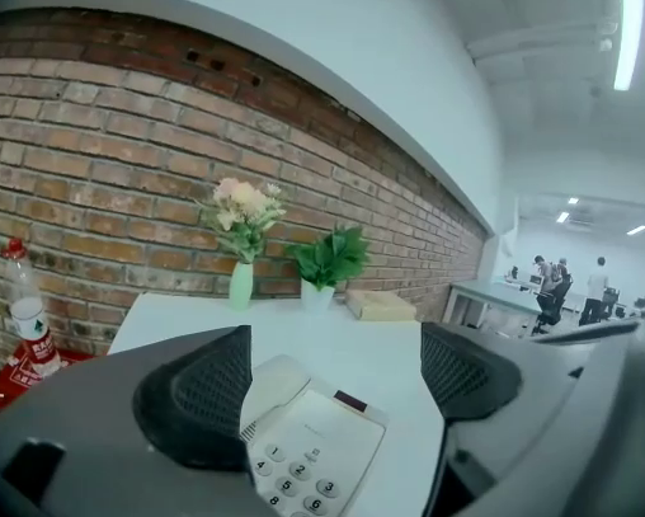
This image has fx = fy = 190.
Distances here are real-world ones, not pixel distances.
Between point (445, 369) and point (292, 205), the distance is fifty-eight centimetres.
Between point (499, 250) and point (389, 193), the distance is two hundred sixty-five centimetres.
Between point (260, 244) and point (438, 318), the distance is one hundred eighty-nine centimetres.
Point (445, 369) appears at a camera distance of seven centimetres.
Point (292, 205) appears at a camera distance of fifty-nine centimetres.
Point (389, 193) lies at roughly eighty-four centimetres from the camera.
